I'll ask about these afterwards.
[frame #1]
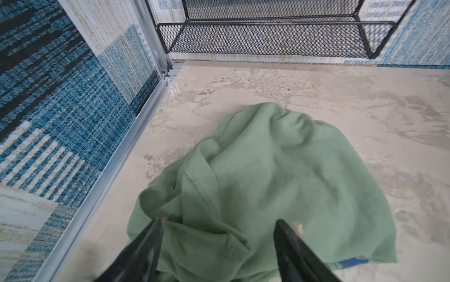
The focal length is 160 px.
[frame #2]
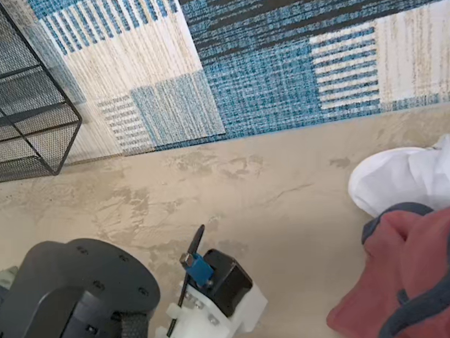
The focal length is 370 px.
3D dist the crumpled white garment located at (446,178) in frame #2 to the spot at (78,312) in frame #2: 35.3 centimetres
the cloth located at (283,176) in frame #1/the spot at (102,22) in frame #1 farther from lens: the spot at (102,22) in frame #1
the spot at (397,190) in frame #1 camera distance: 21.2 centimetres
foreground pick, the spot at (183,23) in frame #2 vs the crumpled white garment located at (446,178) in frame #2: the crumpled white garment located at (446,178) in frame #2
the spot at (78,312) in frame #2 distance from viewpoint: 15.8 centimetres
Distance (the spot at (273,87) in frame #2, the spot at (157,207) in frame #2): 22.9 centimetres
